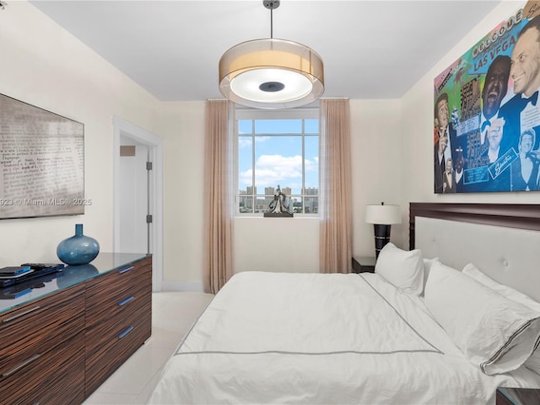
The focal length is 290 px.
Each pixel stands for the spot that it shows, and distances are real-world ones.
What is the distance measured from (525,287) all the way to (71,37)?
3.70 meters

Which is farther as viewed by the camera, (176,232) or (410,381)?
(176,232)

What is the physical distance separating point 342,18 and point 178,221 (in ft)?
10.2

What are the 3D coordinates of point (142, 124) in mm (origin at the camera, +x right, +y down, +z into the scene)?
(-1587, -975, 3610)

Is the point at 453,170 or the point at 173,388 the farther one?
the point at 453,170

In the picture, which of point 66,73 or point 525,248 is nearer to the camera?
point 525,248

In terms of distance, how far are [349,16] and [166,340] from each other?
125 inches

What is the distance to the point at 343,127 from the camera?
151 inches

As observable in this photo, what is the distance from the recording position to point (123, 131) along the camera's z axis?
3.23 meters

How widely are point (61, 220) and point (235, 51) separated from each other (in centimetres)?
192

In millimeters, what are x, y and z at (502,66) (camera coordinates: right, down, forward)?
(1540, -903, 1891)

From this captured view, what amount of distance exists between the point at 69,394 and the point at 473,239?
2.82 meters

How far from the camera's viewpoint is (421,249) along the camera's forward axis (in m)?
2.86

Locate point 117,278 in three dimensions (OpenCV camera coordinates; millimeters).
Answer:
(-1148, 570, 2192)

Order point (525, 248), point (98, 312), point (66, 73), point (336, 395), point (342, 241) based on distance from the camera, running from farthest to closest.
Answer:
point (342, 241) → point (66, 73) → point (98, 312) → point (525, 248) → point (336, 395)

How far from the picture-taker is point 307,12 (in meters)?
2.15

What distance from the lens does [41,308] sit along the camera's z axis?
152cm

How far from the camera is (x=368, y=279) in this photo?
2.69 metres

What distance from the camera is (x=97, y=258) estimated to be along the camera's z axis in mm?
2454

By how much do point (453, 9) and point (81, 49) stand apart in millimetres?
3042

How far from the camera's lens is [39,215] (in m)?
2.11

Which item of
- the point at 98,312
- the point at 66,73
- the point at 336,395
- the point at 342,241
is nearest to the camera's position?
the point at 336,395

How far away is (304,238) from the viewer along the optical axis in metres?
3.94
